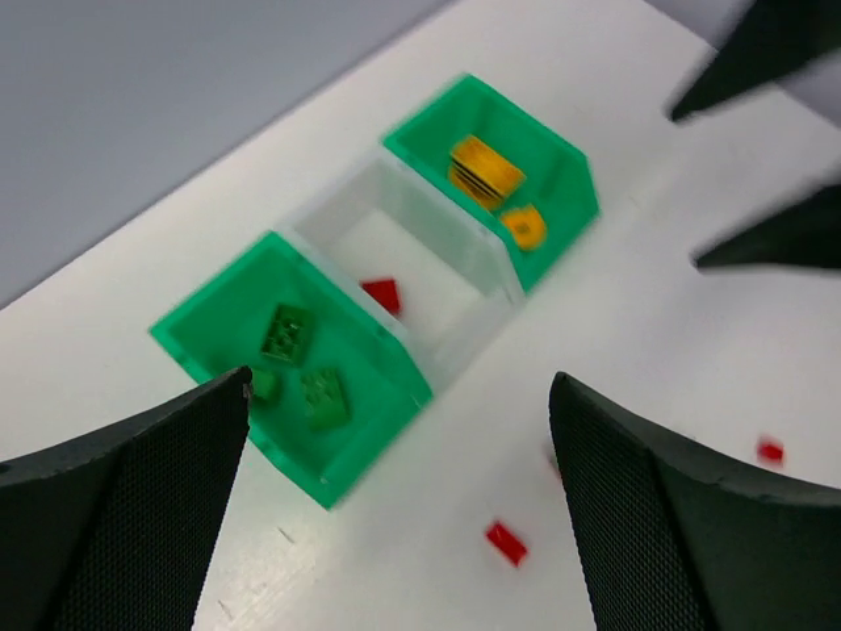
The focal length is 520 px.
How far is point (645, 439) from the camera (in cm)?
9.4
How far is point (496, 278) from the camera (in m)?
0.44
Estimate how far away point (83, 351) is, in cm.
43.9
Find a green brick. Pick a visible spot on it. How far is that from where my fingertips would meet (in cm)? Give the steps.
Where the fingertips would meet: at (398, 380), depth ~ 14.9 cm
Green brick: at (329, 413), depth ~ 41.5 cm
Forward = object depth - fingertip depth = 41.5 - 14.9 = 26.6 cm
Right of the fingertips ~ -6.6 cm
Down from the fingertips ~ 5.9 cm
Distance = sqrt(forward**2 + right**2 + down**2) = sqrt(26.6**2 + (-6.6)**2 + 5.9**2) = 28.0 cm
